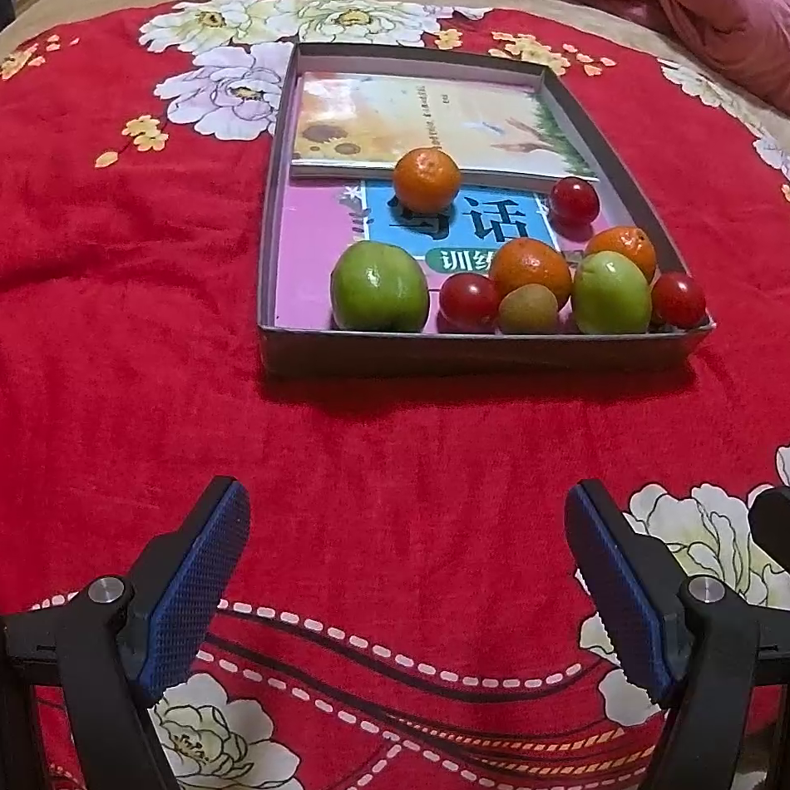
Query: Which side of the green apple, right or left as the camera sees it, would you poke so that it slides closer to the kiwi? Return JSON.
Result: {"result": "left"}
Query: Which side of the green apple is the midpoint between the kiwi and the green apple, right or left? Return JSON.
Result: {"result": "right"}
